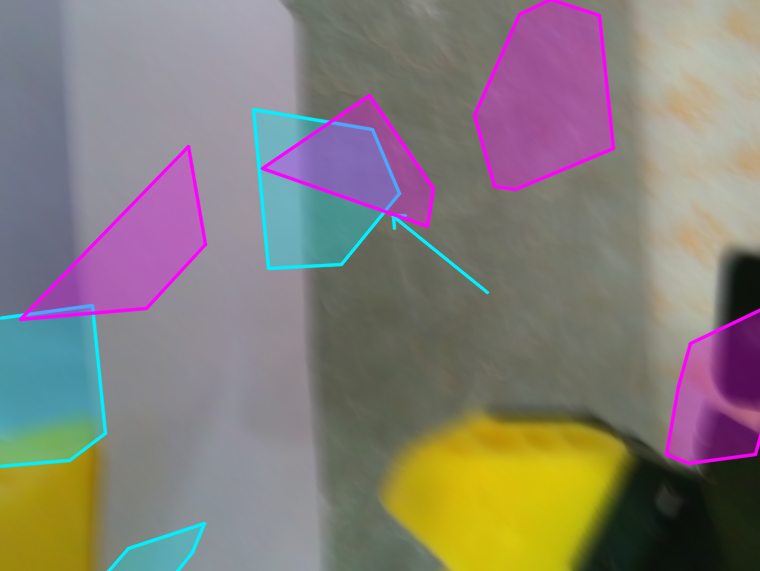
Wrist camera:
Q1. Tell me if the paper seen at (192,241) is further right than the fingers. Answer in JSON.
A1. {"value": false}

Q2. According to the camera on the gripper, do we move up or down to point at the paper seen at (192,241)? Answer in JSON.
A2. {"value": "up"}

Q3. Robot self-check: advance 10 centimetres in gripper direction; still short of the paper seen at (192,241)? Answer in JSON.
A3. {"value": false}

